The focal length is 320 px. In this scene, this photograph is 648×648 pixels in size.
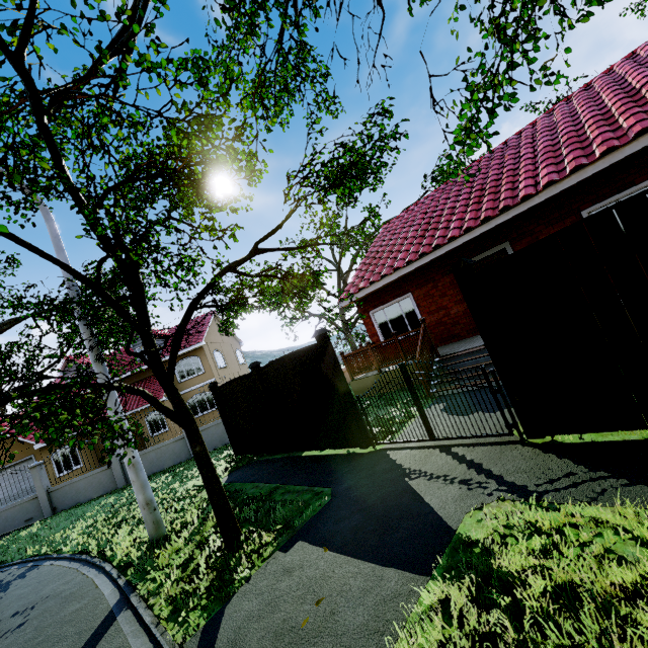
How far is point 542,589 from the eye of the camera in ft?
7.49

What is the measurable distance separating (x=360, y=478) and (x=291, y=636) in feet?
8.79

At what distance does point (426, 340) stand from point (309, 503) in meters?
5.39

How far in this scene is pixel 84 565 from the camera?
282 inches

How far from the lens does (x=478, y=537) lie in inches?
122

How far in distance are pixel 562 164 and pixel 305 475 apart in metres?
9.40

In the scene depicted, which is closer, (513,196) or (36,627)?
(36,627)

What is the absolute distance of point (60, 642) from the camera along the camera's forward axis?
14.8 feet

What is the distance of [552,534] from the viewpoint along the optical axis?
2855 millimetres

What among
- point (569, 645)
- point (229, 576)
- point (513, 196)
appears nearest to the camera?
point (569, 645)

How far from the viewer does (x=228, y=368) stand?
96.0 feet

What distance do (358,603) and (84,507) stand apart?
588 inches

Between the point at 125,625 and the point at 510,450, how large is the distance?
5.70 m

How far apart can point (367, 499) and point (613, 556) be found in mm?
2867

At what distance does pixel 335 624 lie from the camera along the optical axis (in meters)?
2.90

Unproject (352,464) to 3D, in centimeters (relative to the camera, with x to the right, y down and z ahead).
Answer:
(56, 271, 626)

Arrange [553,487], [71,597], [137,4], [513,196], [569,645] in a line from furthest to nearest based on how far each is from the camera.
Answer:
[513,196], [71,597], [137,4], [553,487], [569,645]

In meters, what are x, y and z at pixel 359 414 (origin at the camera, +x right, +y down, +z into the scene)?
(0.74, 1.87, 6.68)

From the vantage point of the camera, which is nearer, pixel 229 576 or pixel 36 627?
pixel 229 576

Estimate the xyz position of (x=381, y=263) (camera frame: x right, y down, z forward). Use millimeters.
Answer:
(2148, -2262, 12164)

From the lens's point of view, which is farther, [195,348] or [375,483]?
[195,348]

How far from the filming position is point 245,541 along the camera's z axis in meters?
5.07

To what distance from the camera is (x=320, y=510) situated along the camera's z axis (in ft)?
16.3
